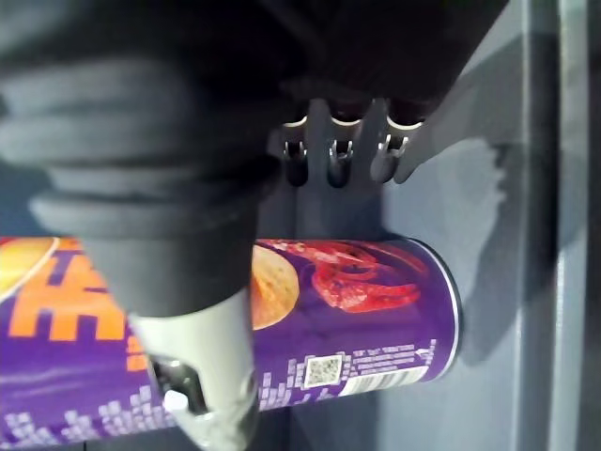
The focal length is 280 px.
<question>Is the spot at pixel (111,423) nearer the camera than the spot at pixel (547,393), or is it the reverse?</question>
<answer>spot at pixel (111,423)</answer>
<question>Is the spot at pixel (417,202) or the purple can near (356,319) the nearer one?</question>
<answer>purple can near (356,319)</answer>
<question>The spot at pixel (111,423) is how far from the purple can near (356,319) in cm?</question>
<answer>9.7</answer>
